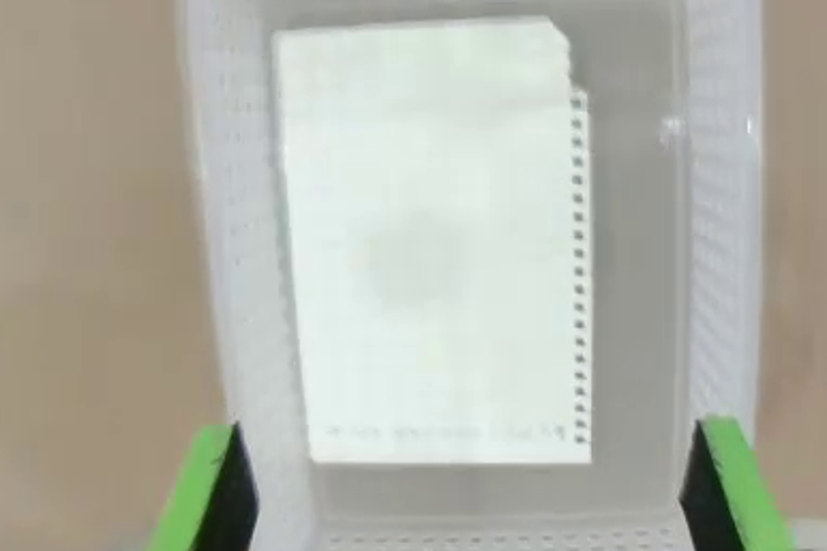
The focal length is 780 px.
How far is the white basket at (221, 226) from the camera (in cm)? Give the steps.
True span ~ 21.2 cm
Edges: (211, 279), (759, 279)
Span in pixels = 759 - 211 = 548 px
Depth = focal length * true span / span in pixels = 780 * 21.2 / 548 = 30.2 cm
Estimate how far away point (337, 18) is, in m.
0.339
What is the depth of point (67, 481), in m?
0.386
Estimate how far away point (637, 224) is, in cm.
35.5
